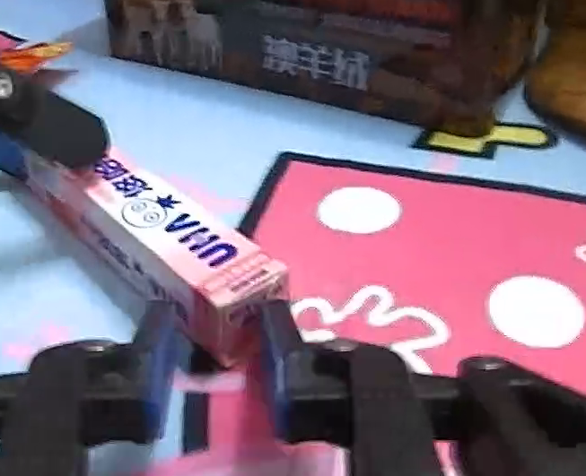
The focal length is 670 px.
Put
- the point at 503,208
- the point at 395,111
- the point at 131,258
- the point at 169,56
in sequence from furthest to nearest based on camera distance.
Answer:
the point at 169,56 > the point at 395,111 > the point at 503,208 > the point at 131,258

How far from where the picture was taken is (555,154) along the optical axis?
248mm

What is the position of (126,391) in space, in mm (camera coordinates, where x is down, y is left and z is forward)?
(22, 23, 92)

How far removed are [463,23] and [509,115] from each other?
0.195 ft

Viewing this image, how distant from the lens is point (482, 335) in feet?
0.576

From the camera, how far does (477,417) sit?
0.280 ft

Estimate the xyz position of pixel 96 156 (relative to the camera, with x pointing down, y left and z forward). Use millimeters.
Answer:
(-23, 57, 188)

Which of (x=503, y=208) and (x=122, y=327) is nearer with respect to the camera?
(x=122, y=327)

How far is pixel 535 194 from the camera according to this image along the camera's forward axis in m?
0.227

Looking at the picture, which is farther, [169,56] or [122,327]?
[169,56]

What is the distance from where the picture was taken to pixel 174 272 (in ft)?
0.502

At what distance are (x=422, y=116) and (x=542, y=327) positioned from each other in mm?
119

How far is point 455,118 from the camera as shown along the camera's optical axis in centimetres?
26.1

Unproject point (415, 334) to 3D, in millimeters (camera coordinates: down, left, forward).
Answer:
(26, -33, 177)

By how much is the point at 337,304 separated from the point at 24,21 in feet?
1.015

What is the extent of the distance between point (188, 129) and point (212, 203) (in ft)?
0.181

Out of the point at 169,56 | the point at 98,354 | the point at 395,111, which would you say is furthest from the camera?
the point at 169,56

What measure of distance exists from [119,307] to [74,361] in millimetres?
97

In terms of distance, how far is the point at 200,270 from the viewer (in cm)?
15.1

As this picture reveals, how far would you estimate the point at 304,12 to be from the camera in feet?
0.877

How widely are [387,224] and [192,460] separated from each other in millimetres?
103

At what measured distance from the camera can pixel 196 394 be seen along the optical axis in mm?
158

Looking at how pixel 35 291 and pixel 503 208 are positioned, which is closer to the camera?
pixel 35 291
